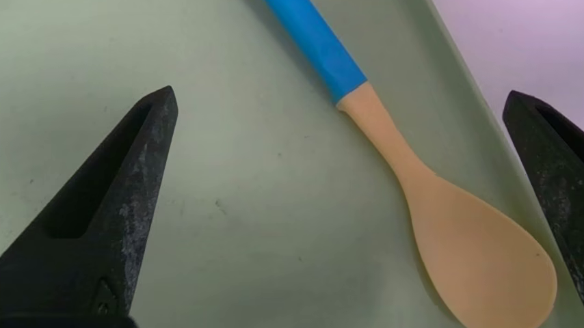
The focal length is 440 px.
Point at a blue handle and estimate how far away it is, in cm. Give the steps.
Pixel: (290, 3)
Edge pixels: (281, 23), (311, 2)
Size in the image = sqrt((311 - 281)^2 + (23 - 2)^2) = 37 px
Real size: about 1.4 cm
Distance = focal length * real size / size in the image = 440 * 1.4 / 37 = 16.6 cm
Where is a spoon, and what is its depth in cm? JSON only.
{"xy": [487, 263], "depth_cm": 15.9}
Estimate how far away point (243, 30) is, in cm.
18.6
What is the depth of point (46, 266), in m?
0.069
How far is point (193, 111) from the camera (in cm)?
17.5
